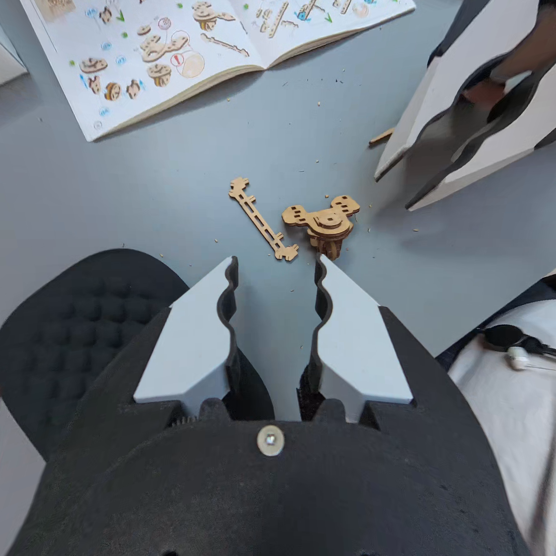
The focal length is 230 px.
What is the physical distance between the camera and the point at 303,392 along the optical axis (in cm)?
16.8

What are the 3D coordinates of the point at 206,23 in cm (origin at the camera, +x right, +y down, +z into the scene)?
(-5.7, -20.0, 18.3)

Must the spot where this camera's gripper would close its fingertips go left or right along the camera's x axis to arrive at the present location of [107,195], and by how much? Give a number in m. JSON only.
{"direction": "left", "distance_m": 0.127}

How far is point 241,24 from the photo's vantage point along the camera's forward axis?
0.197 m

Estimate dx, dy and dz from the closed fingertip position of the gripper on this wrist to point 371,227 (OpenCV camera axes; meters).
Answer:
(0.075, -0.026, 0.033)

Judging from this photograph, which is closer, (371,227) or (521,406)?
(371,227)

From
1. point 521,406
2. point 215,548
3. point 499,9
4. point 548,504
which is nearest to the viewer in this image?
point 215,548

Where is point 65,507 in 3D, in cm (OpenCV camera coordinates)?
(-4.0, 4.4, 4.4)

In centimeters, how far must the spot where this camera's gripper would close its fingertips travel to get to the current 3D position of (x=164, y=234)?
8.9

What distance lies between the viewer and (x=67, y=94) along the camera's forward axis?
180 mm

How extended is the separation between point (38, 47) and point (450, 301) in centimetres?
38.0

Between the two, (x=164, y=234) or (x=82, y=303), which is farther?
(x=164, y=234)

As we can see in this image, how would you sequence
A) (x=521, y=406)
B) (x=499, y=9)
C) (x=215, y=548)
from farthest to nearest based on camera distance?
(x=521, y=406)
(x=499, y=9)
(x=215, y=548)

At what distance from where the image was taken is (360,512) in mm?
41

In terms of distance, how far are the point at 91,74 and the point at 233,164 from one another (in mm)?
129

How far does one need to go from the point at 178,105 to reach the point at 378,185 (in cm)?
17.3

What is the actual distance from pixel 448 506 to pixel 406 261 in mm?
168

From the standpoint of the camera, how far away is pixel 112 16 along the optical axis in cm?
18.3

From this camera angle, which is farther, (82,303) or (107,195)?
(107,195)

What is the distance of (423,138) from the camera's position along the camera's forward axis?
0.197m

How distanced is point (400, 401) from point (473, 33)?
0.584ft

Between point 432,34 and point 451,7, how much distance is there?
3.5 cm

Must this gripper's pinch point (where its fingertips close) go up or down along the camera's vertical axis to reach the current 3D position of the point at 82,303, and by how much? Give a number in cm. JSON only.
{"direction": "down", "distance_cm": 3.0}

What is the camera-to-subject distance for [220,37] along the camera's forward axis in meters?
0.183

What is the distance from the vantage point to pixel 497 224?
0.192 m

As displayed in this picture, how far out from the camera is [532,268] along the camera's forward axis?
0.619 ft

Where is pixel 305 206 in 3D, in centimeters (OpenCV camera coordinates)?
(2.1, -5.6, 18.4)
